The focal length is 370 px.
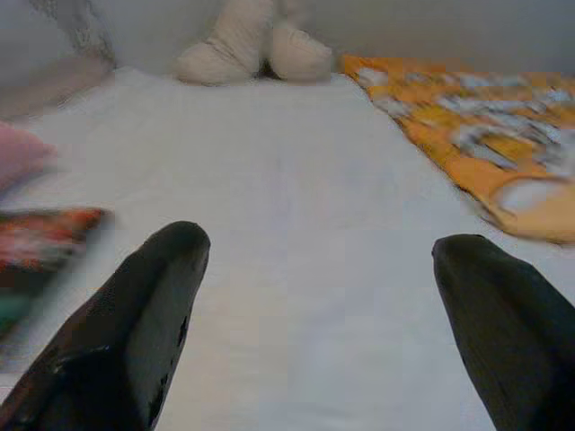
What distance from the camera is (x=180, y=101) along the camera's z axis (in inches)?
34.48

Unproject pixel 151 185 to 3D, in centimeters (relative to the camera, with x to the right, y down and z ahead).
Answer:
(-19.8, -4.5, 52.1)

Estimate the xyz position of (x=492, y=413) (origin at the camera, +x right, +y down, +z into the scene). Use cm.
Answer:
(4.2, 4.1, 7.5)

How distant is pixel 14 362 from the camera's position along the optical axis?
270 millimetres

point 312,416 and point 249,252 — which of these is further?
point 249,252

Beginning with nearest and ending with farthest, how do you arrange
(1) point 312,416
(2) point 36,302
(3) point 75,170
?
(1) point 312,416 < (2) point 36,302 < (3) point 75,170

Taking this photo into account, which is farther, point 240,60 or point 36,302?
point 240,60

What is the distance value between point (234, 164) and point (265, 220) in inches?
6.85

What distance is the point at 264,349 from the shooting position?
11.22 inches

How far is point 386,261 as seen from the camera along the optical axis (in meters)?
0.39

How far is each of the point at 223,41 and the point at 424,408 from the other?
1066 millimetres

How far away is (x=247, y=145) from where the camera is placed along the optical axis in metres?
0.66

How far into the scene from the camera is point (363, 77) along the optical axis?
3.616 ft

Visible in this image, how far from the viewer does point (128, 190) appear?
0.50m

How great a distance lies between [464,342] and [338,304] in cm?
25.1

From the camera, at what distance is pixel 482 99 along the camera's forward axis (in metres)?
0.93

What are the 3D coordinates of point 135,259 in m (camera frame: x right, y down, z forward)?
(-0.033, 0.009, 0.077)

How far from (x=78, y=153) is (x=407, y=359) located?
59.1cm

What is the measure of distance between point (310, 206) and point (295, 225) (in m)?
0.05

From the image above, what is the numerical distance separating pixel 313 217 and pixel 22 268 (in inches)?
12.13

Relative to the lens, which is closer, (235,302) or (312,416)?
(312,416)

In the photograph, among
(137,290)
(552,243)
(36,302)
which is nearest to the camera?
(137,290)

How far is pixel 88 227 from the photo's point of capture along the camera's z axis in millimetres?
405
